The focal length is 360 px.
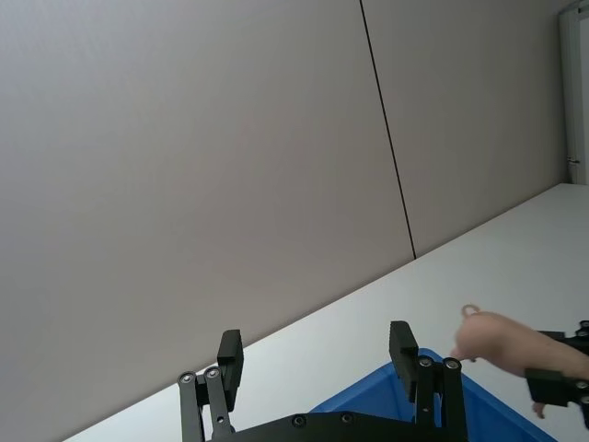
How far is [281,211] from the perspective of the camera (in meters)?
0.565

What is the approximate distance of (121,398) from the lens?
51.3 centimetres

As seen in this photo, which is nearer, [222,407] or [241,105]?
[222,407]

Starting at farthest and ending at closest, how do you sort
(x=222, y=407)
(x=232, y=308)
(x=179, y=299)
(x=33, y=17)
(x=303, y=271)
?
(x=303, y=271), (x=232, y=308), (x=179, y=299), (x=33, y=17), (x=222, y=407)

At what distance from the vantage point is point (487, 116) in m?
0.691

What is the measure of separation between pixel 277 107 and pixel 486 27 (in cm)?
42.9

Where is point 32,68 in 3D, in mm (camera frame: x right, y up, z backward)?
(-306, 171, -418)

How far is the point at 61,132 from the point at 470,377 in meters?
0.565

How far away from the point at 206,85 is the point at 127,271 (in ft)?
0.901

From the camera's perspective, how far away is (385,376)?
35.1 cm

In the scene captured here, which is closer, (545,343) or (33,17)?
(545,343)

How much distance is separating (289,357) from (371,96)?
42.8cm

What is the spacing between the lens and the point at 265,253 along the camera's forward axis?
1.858ft

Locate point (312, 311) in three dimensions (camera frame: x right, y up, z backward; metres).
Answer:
(0.028, -0.164, -0.619)

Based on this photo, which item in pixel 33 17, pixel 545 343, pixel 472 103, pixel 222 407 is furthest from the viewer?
pixel 472 103

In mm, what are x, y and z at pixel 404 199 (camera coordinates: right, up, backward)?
(195, 29, -653)

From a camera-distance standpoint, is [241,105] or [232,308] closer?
[241,105]

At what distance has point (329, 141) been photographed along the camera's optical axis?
577 mm

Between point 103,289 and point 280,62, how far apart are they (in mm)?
401

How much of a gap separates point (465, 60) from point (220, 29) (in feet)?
1.436

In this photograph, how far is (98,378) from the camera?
1.623 ft

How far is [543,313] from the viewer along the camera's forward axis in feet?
1.555

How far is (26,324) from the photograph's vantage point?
44.8 cm
